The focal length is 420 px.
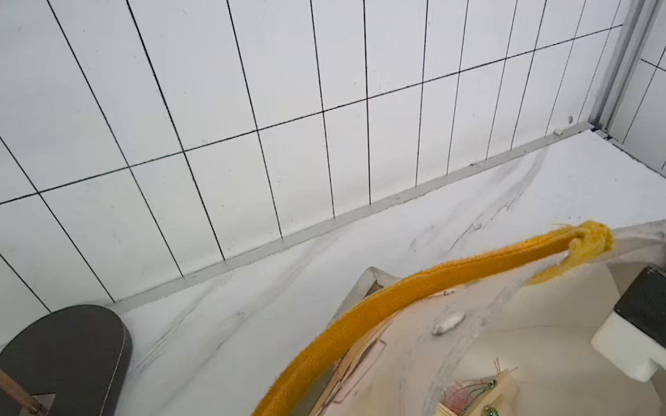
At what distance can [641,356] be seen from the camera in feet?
0.559

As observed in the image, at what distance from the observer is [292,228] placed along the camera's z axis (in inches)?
22.12

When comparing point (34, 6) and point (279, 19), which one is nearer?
point (34, 6)

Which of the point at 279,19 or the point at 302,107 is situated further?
the point at 302,107

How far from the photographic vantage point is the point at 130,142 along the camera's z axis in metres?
0.427

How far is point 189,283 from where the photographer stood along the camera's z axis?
507mm

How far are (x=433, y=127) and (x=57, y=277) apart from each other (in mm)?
468

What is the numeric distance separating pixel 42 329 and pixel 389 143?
1.404ft

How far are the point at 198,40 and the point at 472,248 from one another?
352mm

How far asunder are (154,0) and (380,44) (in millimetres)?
222

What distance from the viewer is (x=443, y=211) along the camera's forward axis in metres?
0.554

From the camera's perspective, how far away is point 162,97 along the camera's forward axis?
41.9 centimetres

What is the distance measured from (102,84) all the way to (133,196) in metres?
0.104

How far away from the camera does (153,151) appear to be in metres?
0.439

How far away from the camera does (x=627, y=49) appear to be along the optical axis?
2.156 feet

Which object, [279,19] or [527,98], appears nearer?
[279,19]

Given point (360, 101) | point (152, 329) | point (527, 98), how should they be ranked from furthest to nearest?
point (527, 98), point (360, 101), point (152, 329)

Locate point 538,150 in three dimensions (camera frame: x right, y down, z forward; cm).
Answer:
(32.1, -8.1, 64.1)

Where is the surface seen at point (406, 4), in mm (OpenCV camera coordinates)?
(82, -198, 476)

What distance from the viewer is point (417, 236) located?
0.524 m

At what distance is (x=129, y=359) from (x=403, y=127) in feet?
1.316

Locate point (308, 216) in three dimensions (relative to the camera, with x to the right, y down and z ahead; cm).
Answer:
(-2.7, 1.5, 56.6)

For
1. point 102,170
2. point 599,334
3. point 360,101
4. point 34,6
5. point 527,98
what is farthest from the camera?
point 527,98
